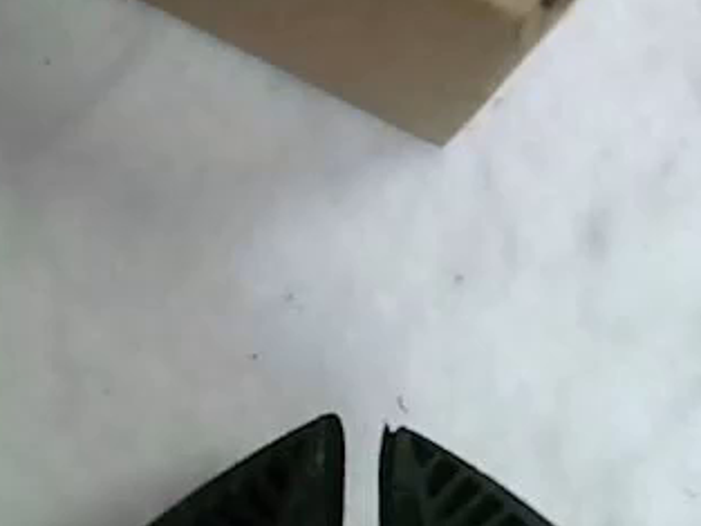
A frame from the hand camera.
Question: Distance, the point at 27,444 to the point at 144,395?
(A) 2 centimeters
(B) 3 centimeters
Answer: A

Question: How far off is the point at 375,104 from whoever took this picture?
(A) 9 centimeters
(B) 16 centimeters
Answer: B

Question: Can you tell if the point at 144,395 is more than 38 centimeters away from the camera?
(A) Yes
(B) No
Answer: B

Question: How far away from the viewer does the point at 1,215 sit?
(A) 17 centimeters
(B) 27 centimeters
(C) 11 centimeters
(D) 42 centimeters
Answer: A

